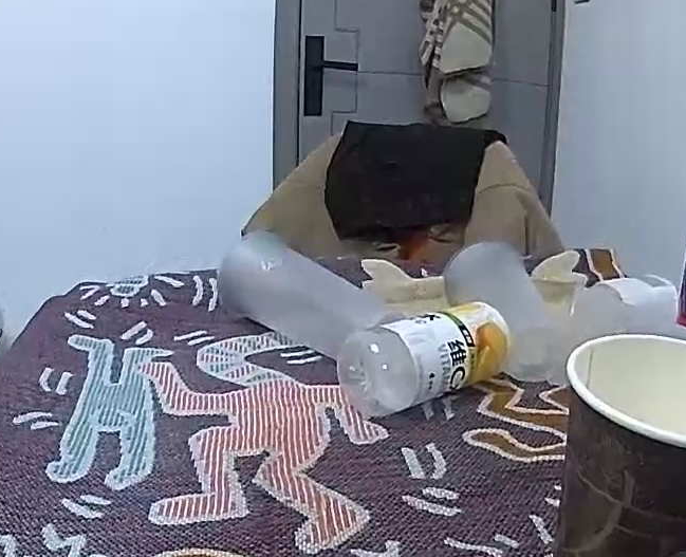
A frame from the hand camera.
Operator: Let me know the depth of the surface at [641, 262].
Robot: Roughly 1606 millimeters from the viewpoint.
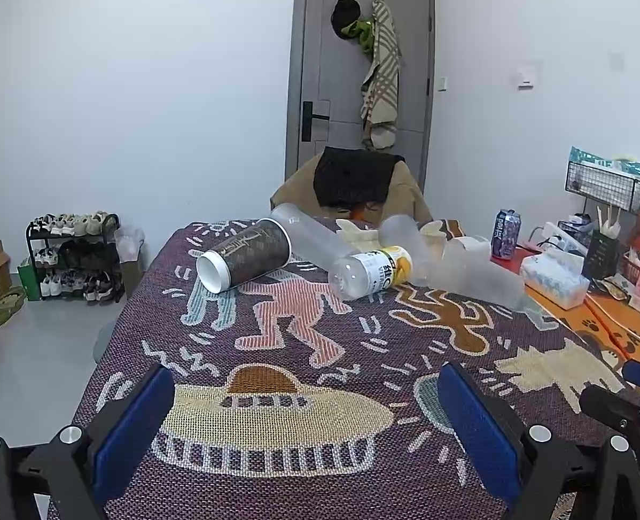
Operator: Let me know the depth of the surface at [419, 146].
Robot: Roughly 1940 millimeters from the viewpoint.
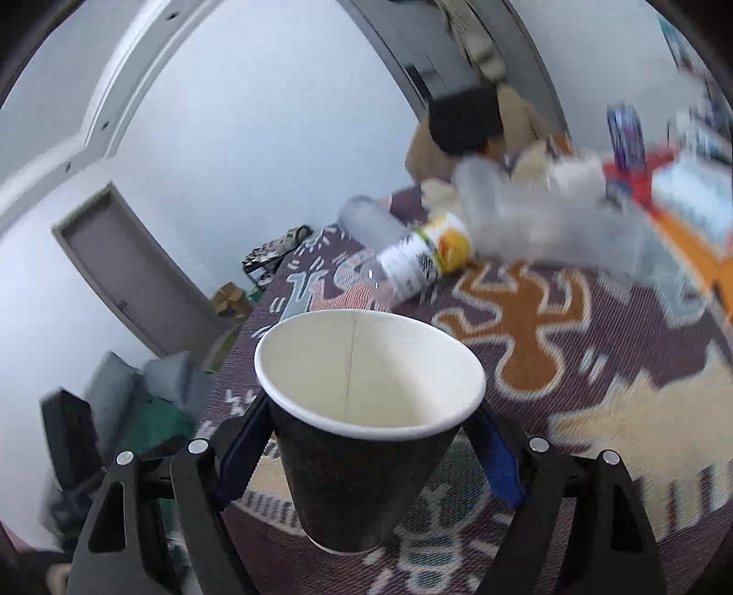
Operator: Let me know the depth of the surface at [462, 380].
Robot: Roughly 105 millimeters from the viewpoint.
